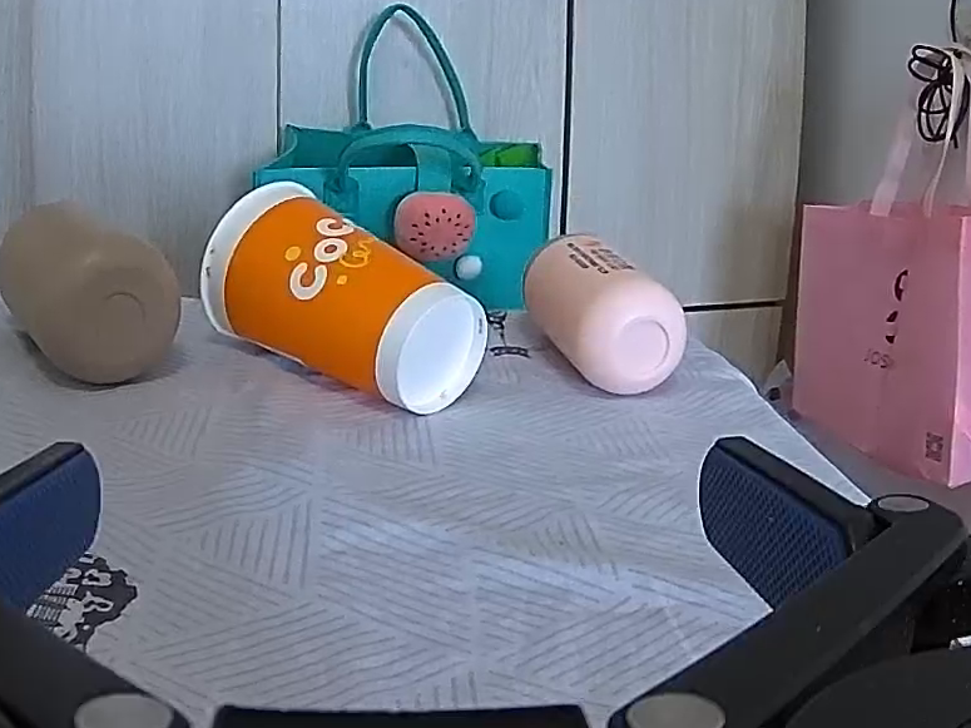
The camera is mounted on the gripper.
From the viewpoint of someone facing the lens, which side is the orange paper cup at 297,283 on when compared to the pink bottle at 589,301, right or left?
right
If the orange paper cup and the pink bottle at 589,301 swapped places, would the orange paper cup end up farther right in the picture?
yes
